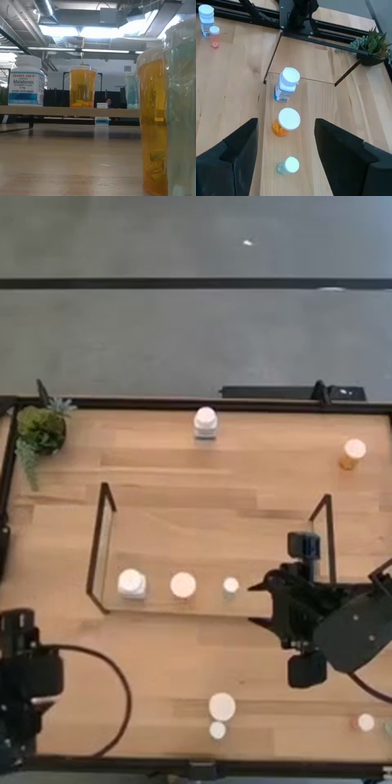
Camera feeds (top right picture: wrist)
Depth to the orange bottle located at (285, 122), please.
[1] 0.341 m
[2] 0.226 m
1
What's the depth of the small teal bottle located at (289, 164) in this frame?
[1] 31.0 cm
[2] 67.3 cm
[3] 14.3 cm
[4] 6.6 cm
1
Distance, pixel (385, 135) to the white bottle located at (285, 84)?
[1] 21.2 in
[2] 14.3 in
2
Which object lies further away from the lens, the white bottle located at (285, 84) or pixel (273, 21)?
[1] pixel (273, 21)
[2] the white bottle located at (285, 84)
1
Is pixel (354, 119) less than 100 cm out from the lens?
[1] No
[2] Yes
2
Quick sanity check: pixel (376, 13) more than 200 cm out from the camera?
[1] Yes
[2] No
1
